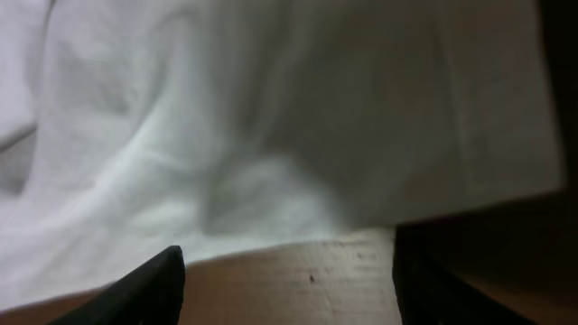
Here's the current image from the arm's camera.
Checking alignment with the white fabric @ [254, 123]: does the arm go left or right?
left
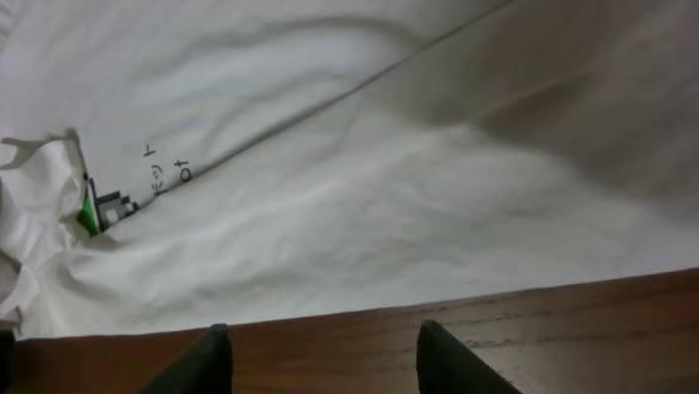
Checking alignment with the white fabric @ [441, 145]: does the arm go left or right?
right
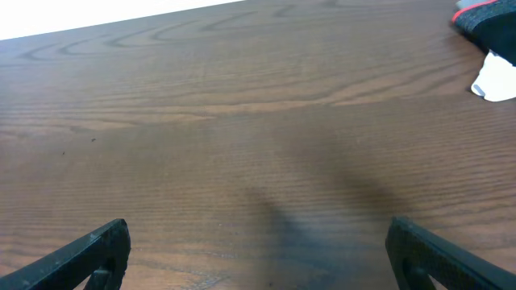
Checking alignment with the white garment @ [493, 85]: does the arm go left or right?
right
